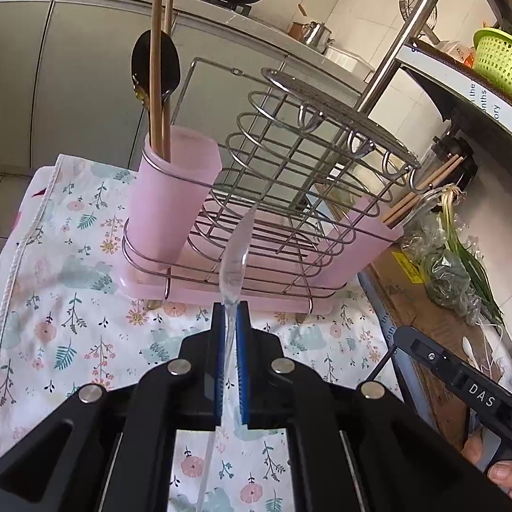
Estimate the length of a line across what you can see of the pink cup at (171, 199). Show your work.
Actual size ≈ 5.5 cm
Edges: (135, 182), (197, 212)
Size in pixels = √((197 − 135)² + (212 − 182)²) = 69 px
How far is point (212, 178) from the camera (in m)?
0.201
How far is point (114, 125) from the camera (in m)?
0.880
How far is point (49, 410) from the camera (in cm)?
17.2
